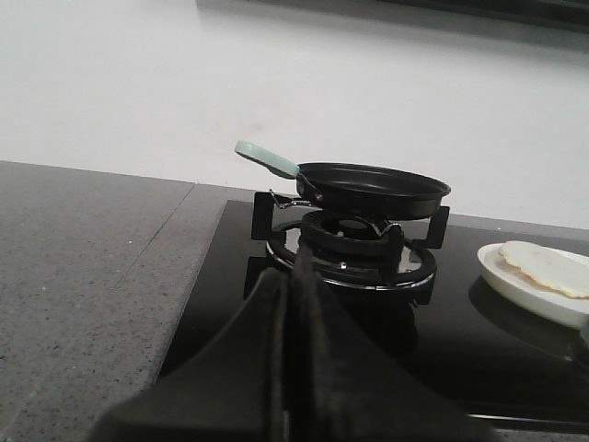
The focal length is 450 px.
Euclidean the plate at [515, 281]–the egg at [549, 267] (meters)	0.057
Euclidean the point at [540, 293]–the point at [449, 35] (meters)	0.431
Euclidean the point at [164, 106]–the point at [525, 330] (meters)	0.561
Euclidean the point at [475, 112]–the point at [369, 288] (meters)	0.442
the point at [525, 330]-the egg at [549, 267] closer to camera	point at [525, 330]
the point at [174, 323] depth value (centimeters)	31.8
